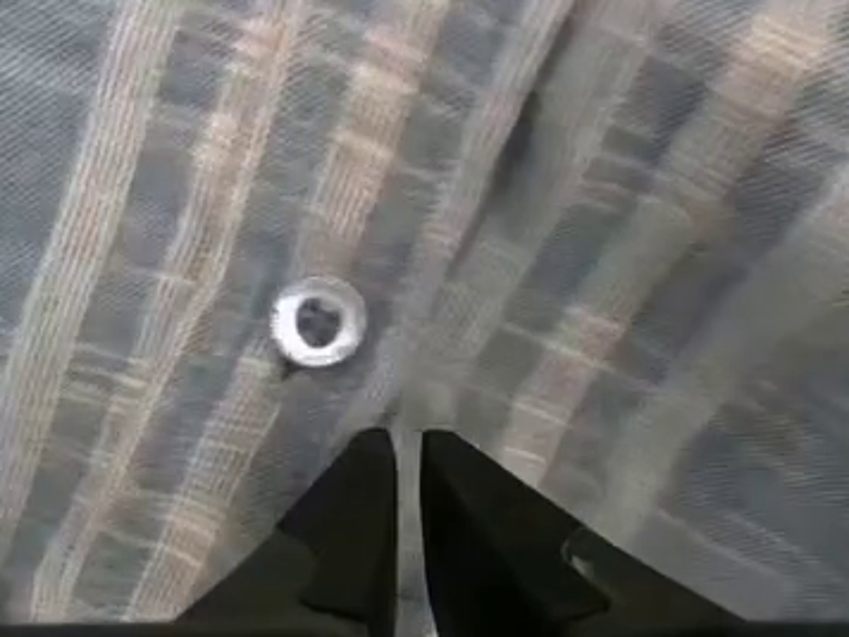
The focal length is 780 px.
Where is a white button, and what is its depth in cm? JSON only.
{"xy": [318, 323], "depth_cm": 10.9}
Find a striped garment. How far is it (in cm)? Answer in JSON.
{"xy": [664, 134], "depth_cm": 10.2}
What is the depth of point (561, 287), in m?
0.109
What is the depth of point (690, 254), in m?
0.107
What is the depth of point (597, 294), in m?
0.109
